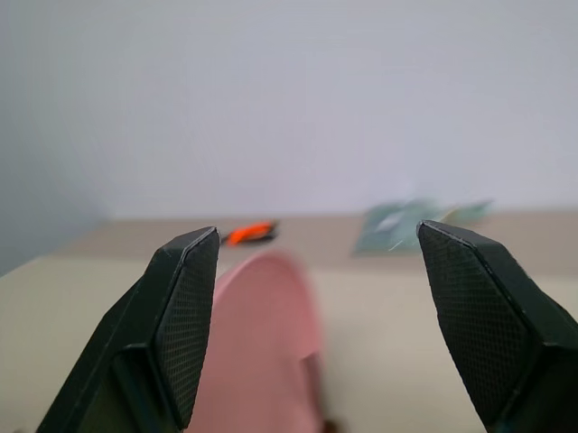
The camera is separated from point <158, 322> by 6.0 centimetres.
Of point <195, 235> and point <110, 114>, nearest the camera position is point <195, 235>.
From the lens, point <507, 329> is about 6.3 centimetres away.
The estimated depth of point <105, 142> from the camera is 85.3 centimetres.
In this image, the depth of point <162, 409> is roughly 6.3 centimetres.
The depth at point <516, 323> is 6.1 centimetres.
